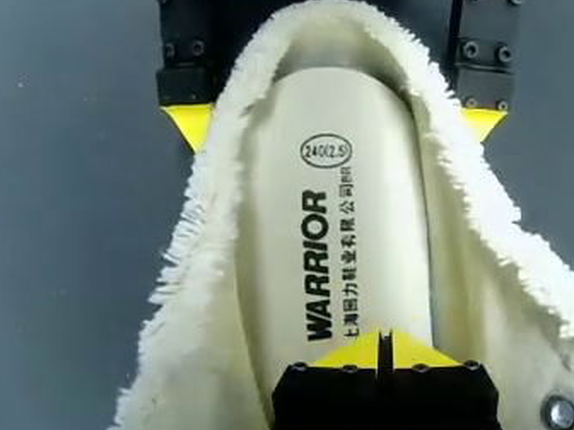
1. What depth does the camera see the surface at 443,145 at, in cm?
9.4 centimetres.
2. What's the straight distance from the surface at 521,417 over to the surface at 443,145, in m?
0.077 metres.
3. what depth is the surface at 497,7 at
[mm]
84 millimetres.
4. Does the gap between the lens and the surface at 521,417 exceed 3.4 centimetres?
Yes.
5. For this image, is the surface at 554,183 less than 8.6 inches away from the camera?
Yes.
